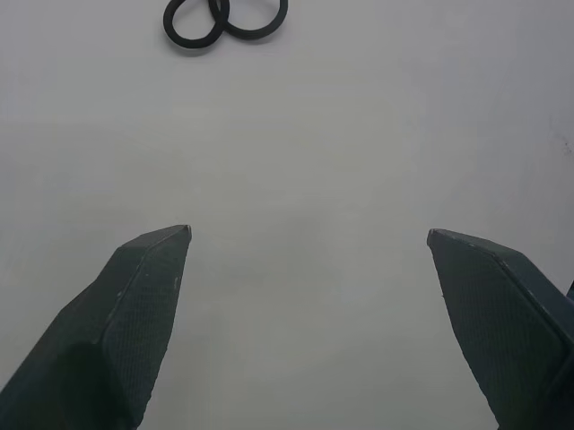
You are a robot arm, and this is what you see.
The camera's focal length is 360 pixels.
**Compute the depth of pixel (149, 329) in camera coordinates. Tell me briefly.**
The distance between the lens and pixel (149, 329) is 7 cm.

**Relative to the camera, is pixel (462, 260) nearer than pixel (534, 304)?**
no

**How far is pixel (439, 252) beyond pixel (142, 322) as seen from the camera? Tell me briefly.**
The distance from the camera to pixel (439, 252) exceeds that to pixel (142, 322) by 3 cm.

**Depth estimate for pixel (461, 345), please. Tell me briefly.**
Pixel (461, 345) appears at a camera distance of 8 cm.

**So how far away from us is pixel (513, 401) in this picture? Tell me briefly.**
Looking through the camera, pixel (513, 401) is about 6 cm away.

